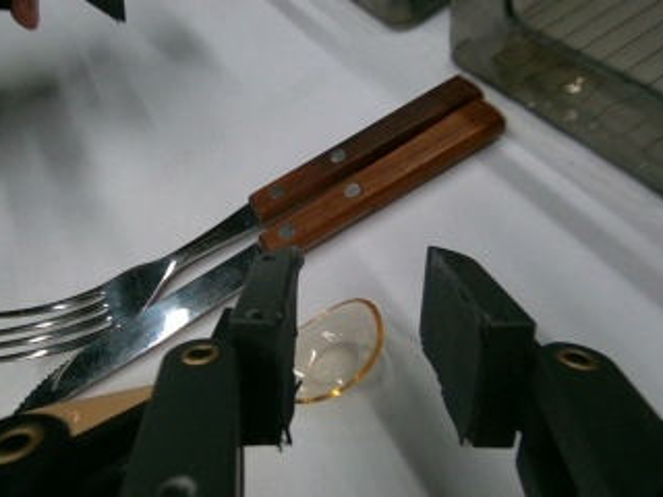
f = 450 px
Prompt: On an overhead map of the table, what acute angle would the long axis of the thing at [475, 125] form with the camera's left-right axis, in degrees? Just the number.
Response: 30

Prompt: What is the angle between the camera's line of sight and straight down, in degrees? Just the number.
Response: 35

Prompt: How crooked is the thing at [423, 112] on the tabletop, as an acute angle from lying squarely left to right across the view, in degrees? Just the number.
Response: 29

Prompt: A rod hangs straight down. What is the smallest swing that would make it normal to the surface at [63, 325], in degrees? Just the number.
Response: 6

